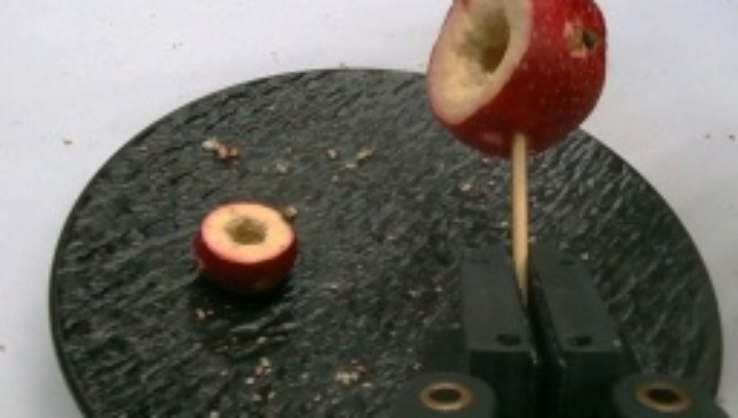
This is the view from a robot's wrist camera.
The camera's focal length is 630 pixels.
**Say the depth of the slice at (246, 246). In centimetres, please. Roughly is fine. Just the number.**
19

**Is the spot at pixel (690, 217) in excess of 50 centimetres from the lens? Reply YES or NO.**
NO

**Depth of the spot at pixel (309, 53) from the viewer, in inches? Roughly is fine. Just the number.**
13

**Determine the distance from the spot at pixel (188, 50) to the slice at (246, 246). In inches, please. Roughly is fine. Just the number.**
7

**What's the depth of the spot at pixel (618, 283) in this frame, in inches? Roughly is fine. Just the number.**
8

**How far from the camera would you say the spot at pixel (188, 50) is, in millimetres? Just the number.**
323

